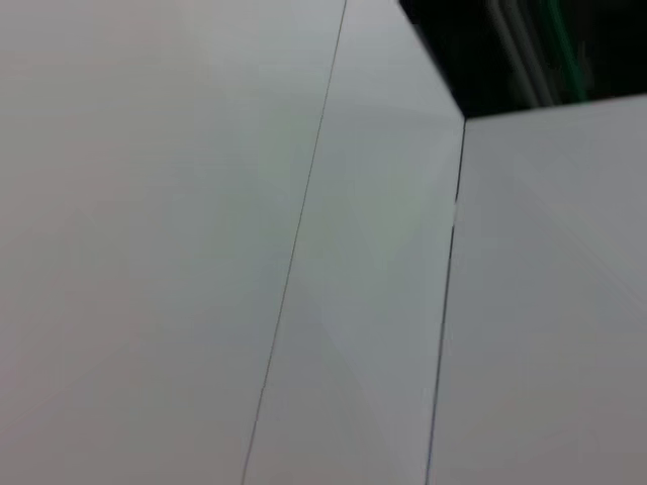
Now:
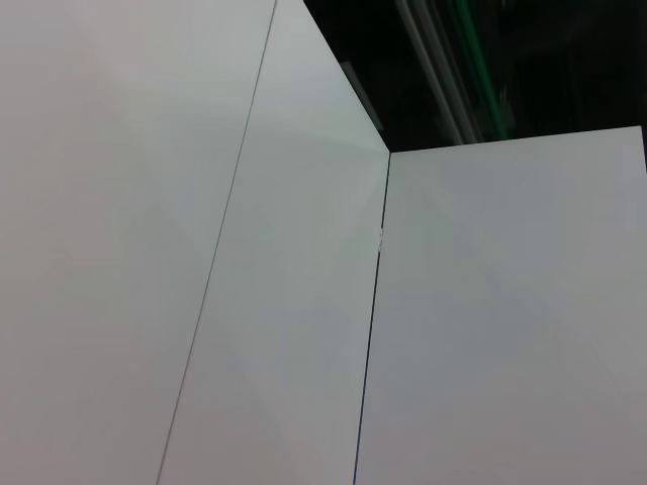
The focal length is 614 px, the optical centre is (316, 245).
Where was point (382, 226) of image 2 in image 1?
[456, 200]
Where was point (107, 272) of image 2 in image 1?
[202, 250]
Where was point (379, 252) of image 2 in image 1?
[453, 227]
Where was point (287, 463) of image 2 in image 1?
[366, 428]
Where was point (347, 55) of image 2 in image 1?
[415, 17]
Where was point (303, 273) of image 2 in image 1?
[379, 246]
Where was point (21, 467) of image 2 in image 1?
[135, 428]
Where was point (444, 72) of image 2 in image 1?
[518, 31]
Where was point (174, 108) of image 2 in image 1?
[258, 91]
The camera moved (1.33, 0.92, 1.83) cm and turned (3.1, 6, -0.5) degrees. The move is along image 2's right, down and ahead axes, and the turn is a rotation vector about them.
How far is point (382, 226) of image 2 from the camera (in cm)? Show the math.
Match in image 1: (456, 200)
Lens distortion: small
With the camera's turn undone = (456, 200) rotated by (-3.1, -6, 0.5) degrees = (390, 235)
Parallax in y = 235 − 226 = 9 px, too small to triangulate
Depth by eye ≈ 106.5 cm
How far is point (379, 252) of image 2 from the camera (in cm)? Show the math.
Match in image 1: (453, 227)
Lens distortion: small
With the camera's turn undone = (453, 227) rotated by (-3.1, -6, 0.5) degrees = (387, 261)
Parallax in y = 261 − 252 = 9 px, too small to triangulate
Depth by eye ≈ 104.1 cm
